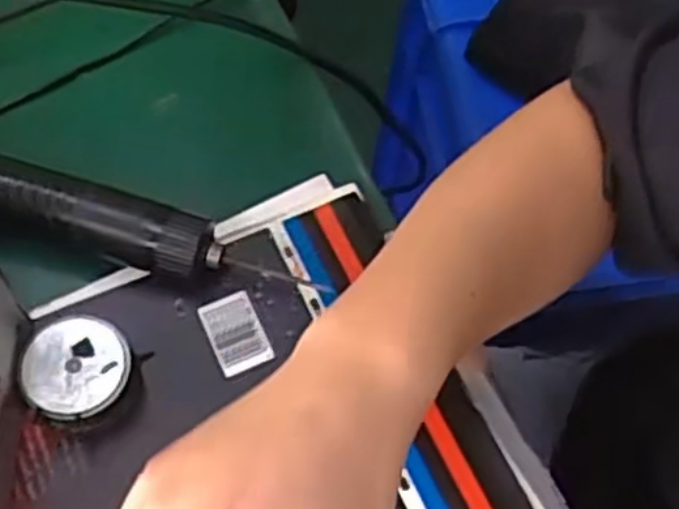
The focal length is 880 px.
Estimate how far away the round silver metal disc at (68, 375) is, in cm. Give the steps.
Edges: (18, 367), (132, 367)
True size ≈ 5.3 cm
Apparent size = 132 − 18 = 114 px
Depth = focal length × true size / apparent size = 880 × 5.3 / 114 = 40.9 cm
